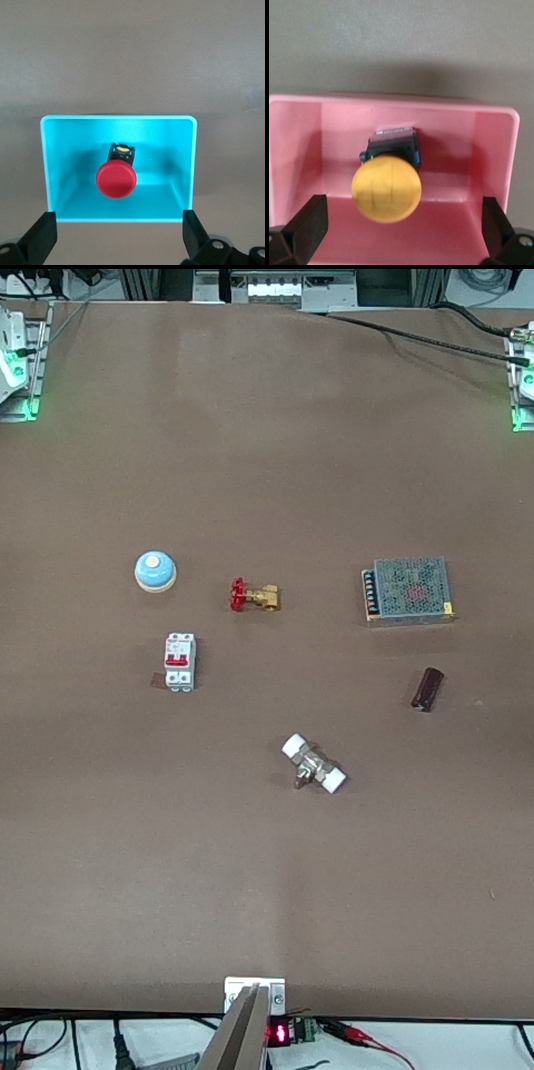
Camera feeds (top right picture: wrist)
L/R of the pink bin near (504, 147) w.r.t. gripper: Right.
